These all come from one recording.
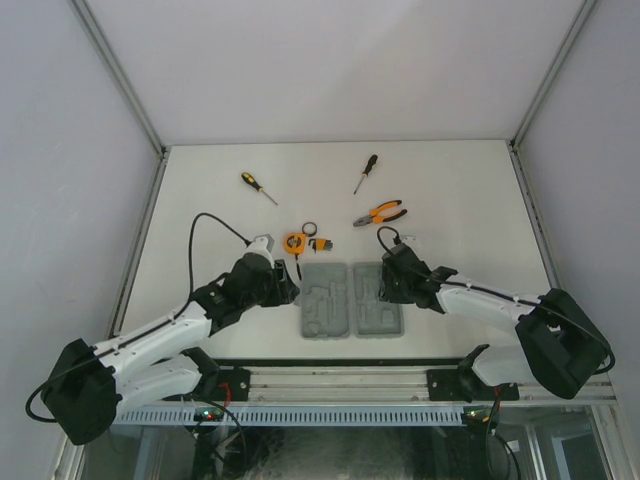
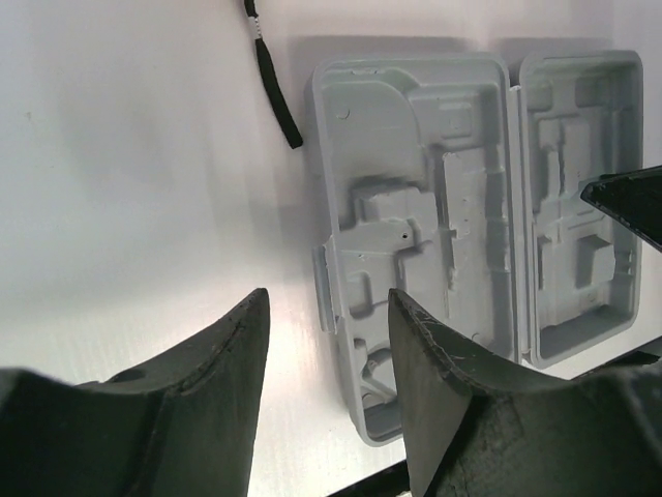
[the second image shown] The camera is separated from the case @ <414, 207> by 22.9 cm.
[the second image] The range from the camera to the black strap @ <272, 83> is 19.2 cm.
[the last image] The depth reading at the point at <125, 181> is 17.2 cm.
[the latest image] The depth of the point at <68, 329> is 17.0 cm.
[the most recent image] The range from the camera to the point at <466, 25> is 23.8 cm.
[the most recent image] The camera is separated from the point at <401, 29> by 22.0 cm.
